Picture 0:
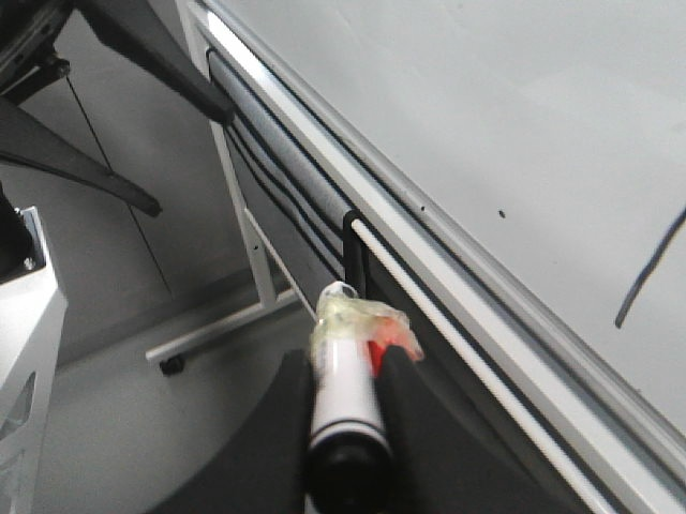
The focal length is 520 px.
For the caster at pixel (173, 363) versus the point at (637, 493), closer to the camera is the point at (637, 493).
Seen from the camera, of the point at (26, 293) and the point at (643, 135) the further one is the point at (26, 293).
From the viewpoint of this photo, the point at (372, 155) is 15.0 inches away.
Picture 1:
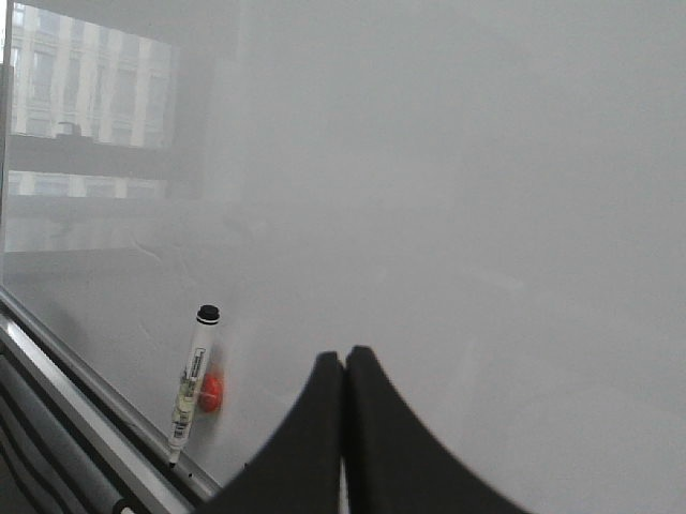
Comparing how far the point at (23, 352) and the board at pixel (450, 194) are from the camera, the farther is the point at (23, 352).
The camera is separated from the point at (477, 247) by 9.9 inches.
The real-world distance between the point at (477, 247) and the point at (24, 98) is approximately 25.7 inches.
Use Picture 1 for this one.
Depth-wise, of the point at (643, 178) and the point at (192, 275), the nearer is the point at (643, 178).
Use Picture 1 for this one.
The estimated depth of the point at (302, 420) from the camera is 3.3 inches.
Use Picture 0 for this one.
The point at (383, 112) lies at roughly 13.4 inches from the camera.
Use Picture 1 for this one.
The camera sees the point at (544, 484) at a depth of 9.3 inches.
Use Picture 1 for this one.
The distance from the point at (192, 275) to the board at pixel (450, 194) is 9.4 inches.
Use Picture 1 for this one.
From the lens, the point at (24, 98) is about 26.2 inches away.
